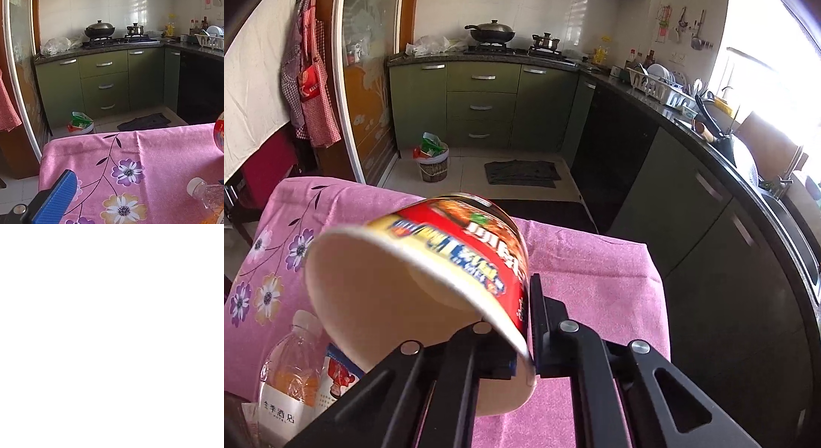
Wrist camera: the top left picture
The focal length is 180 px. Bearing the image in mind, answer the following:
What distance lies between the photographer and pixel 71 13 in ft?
5.97

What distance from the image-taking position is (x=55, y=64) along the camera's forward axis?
1.54 metres

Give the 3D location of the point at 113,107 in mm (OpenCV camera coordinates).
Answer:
(17, -48, 1845)

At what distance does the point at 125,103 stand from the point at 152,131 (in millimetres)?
1460

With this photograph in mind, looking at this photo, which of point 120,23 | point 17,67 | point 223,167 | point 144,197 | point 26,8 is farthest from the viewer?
point 120,23

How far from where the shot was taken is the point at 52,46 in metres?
1.68

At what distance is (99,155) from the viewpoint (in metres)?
0.37

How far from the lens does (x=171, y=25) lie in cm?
198.3

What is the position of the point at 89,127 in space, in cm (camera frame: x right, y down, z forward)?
(-20.1, 13.5, 154.4)

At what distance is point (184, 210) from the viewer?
237mm

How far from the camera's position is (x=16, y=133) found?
1.11 meters

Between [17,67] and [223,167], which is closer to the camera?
[223,167]

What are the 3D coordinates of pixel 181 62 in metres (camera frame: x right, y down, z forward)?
(0.606, -0.457, 1.491)

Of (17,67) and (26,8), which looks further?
(26,8)

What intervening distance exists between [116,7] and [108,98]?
112.0cm

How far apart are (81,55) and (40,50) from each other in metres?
0.57

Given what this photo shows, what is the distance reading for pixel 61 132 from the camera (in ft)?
5.96

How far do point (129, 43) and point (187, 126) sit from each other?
144.3cm

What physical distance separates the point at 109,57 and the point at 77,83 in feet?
1.27

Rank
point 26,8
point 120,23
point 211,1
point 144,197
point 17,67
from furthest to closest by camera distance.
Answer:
point 120,23 → point 211,1 → point 26,8 → point 17,67 → point 144,197

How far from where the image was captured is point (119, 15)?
76.84 inches

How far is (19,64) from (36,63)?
39.0 centimetres

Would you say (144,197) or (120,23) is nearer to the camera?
(144,197)
